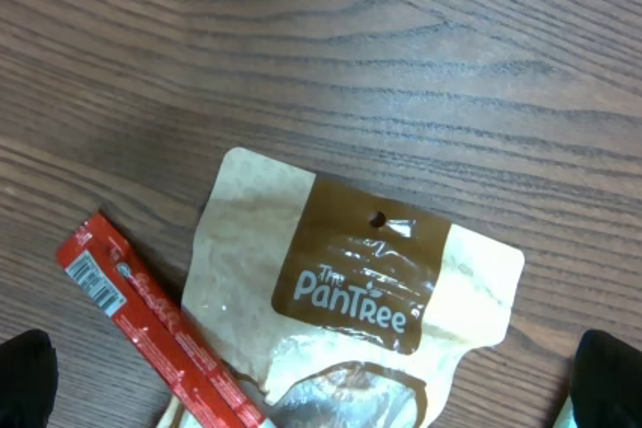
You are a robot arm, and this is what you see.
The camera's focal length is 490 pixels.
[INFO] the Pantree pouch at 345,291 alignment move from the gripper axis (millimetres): right by 18; down by 67
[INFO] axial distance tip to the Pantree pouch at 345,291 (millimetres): 106
